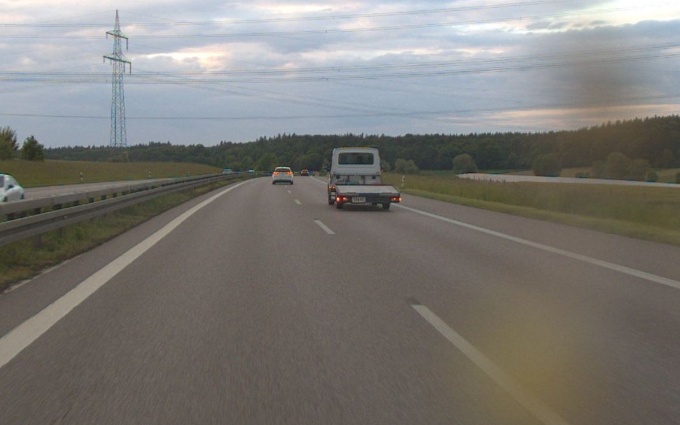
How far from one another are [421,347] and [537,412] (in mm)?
2356

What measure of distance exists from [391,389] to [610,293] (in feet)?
21.4

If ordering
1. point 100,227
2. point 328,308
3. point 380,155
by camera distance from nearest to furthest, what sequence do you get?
point 328,308, point 100,227, point 380,155

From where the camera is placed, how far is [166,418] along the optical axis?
6.25 meters

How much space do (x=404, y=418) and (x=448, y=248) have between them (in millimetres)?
13357

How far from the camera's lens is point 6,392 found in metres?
6.82

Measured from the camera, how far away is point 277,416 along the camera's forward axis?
646 centimetres

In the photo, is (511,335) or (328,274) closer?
(511,335)

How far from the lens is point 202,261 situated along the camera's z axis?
16551mm

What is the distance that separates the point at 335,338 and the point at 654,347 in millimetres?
2781

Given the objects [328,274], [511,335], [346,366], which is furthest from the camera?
[328,274]

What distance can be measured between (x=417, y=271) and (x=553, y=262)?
301 cm

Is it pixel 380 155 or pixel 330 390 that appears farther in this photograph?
pixel 380 155

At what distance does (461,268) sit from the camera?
52.7 feet

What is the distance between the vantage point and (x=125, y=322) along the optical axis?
32.7 feet

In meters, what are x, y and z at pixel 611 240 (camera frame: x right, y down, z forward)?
(5.81, 0.55, 22.65)

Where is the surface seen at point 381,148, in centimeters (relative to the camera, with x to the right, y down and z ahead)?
(158, -232, 3936)

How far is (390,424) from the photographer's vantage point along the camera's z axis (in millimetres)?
6316

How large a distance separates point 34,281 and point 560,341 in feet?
23.3

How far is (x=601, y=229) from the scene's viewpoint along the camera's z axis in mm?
26371

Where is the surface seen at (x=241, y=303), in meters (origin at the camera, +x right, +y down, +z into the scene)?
(-1.11, 0.97, 11.60)

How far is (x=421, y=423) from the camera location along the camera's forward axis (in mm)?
6393

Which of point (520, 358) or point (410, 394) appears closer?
point (410, 394)
